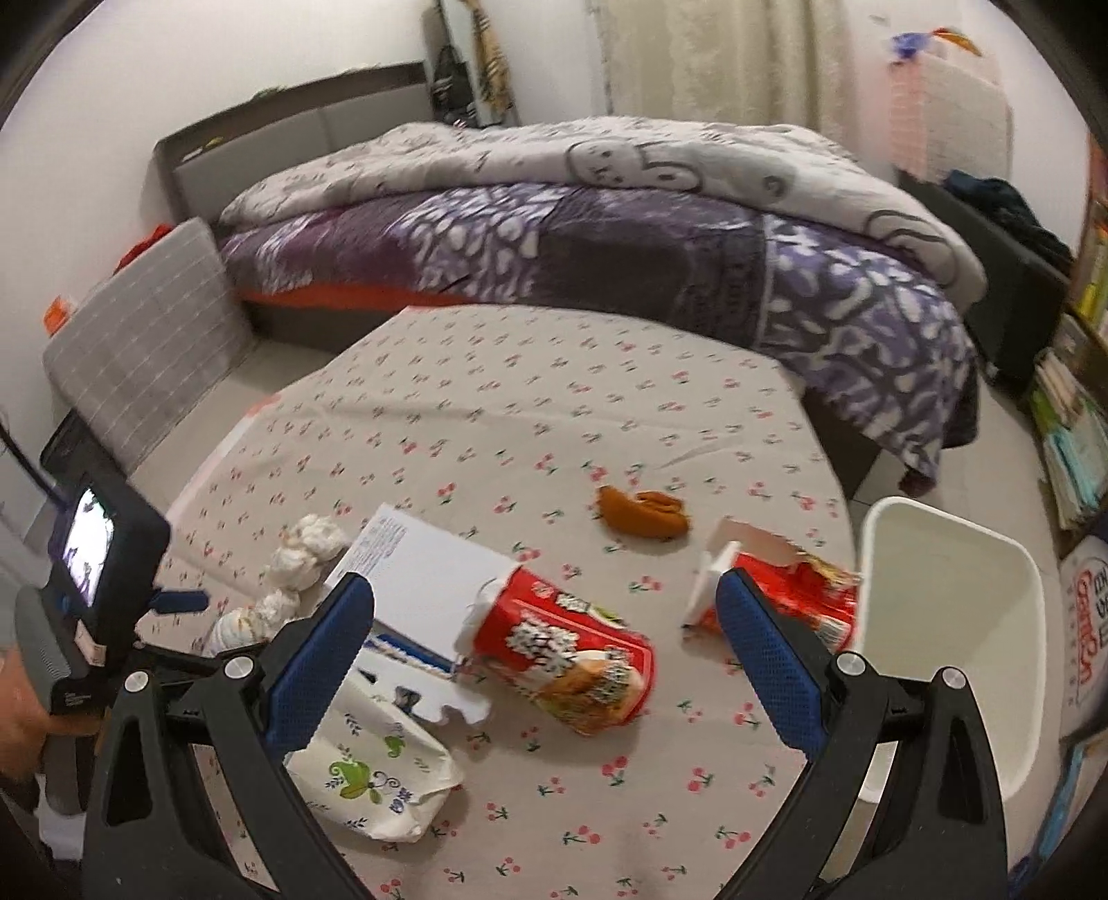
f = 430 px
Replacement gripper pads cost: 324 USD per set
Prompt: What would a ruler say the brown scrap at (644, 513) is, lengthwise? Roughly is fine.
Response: 60 mm

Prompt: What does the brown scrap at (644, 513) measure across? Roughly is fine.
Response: 30 mm

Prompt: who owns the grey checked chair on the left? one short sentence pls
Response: I can't tell who owns the chair from the photo.

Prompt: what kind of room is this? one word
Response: Bedroom

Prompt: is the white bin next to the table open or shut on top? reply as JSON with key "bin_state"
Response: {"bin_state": "open"}

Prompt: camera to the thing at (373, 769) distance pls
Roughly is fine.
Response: 151 mm

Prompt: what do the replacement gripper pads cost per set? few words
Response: 324 USD per set

